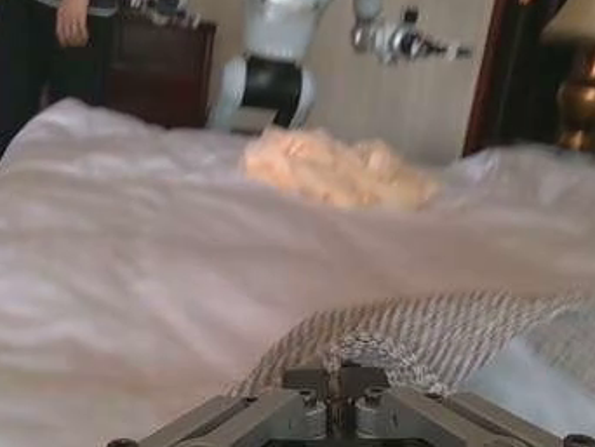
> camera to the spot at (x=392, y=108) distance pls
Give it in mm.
3843 mm
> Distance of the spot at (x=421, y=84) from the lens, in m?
3.842 m
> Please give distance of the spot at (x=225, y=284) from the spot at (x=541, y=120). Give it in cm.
338.4 cm
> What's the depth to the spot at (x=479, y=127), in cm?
388.8 cm
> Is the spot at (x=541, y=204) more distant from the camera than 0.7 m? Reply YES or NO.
YES
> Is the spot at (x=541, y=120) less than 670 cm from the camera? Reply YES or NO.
YES
